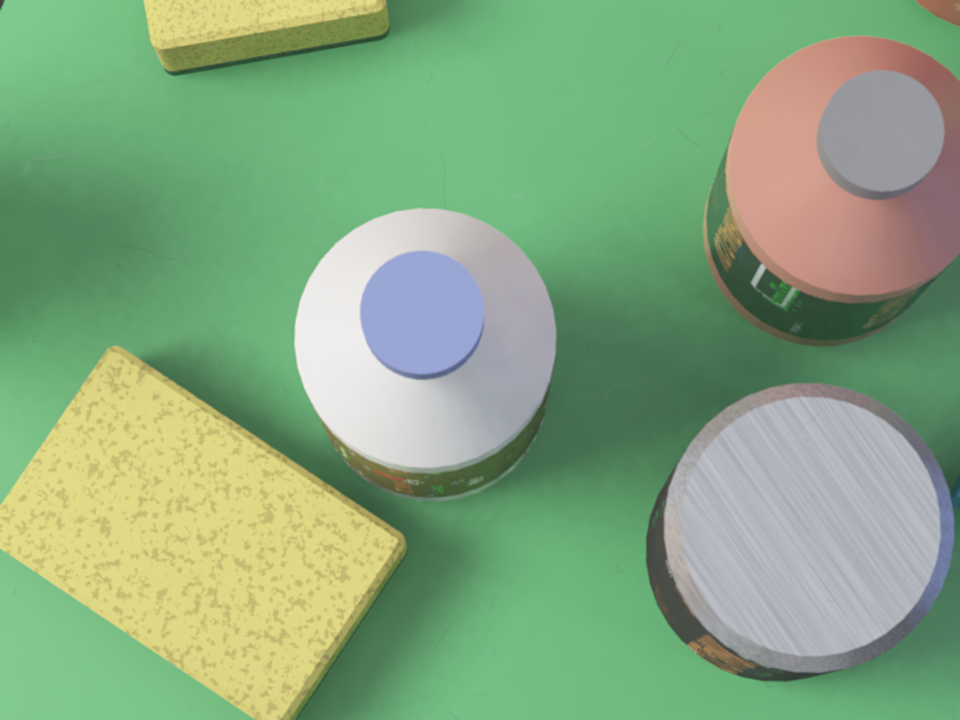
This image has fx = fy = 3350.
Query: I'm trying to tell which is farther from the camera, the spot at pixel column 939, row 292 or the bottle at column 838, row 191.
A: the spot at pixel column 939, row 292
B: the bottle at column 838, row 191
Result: A
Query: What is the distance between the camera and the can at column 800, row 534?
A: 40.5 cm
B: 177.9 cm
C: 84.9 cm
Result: C
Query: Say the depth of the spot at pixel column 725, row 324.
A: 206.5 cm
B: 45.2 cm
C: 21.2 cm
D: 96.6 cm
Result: D
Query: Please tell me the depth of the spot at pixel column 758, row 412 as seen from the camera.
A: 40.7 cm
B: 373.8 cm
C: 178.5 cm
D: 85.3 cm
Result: D
